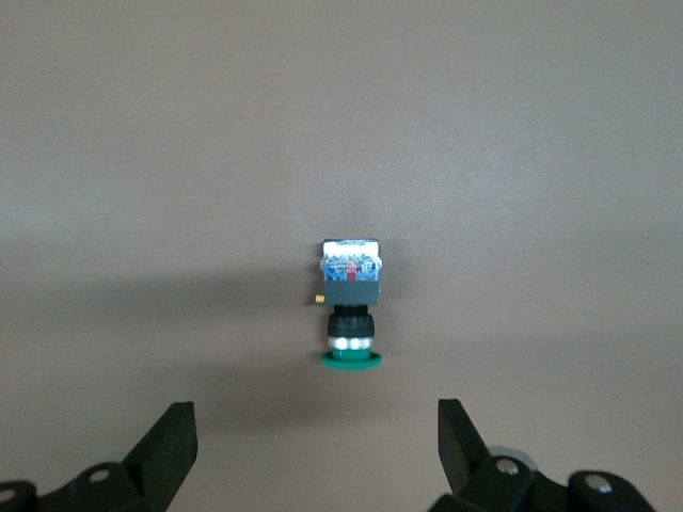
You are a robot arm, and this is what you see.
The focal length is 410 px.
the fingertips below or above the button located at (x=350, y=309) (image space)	Below.
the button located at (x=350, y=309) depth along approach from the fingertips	8.6 cm.
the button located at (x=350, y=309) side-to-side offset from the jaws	Right: 1.5 cm.
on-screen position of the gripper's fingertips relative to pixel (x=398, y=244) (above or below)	Below.
